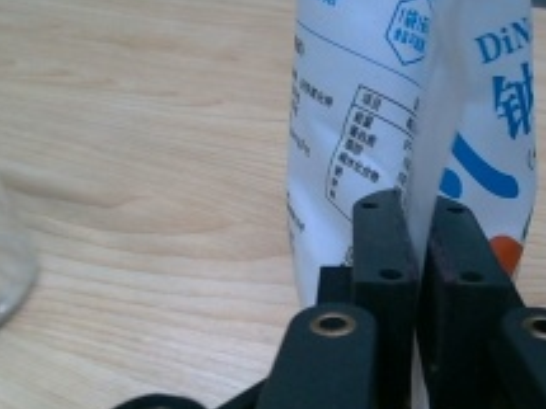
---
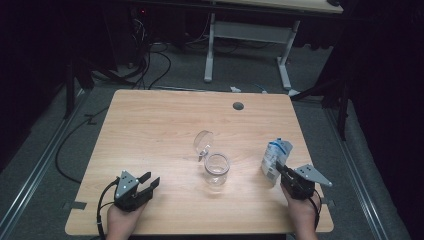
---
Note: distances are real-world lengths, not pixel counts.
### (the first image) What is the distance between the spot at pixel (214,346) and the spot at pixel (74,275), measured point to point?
2.9 in

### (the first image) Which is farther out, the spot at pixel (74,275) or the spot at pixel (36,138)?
the spot at pixel (36,138)

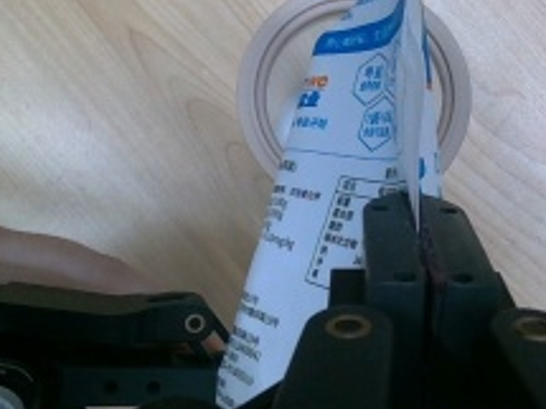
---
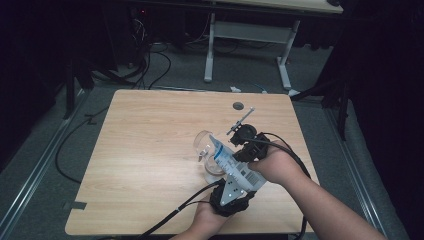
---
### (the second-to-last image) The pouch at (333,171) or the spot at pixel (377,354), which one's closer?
the spot at pixel (377,354)

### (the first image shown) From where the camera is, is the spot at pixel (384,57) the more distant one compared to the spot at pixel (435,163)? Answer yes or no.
yes

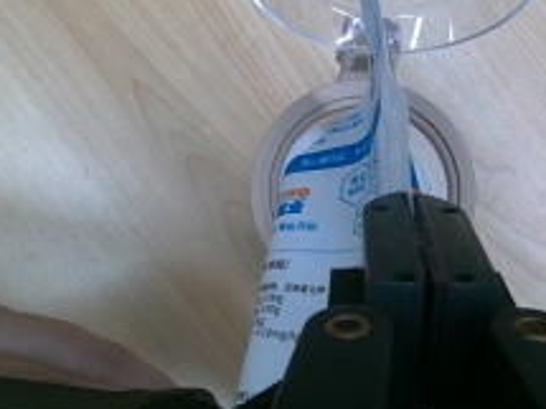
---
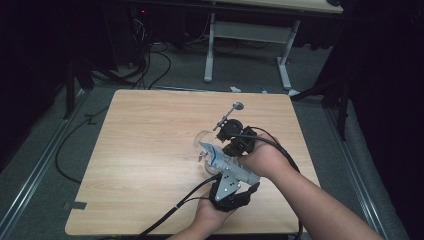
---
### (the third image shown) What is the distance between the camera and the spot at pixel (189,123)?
11.3 in

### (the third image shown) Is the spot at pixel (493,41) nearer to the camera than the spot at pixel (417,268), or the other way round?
the spot at pixel (417,268)

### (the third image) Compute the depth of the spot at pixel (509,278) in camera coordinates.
10.4 in

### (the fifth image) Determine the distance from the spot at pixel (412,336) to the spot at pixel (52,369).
4.6 in

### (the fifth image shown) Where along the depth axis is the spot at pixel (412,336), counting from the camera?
3.2 in

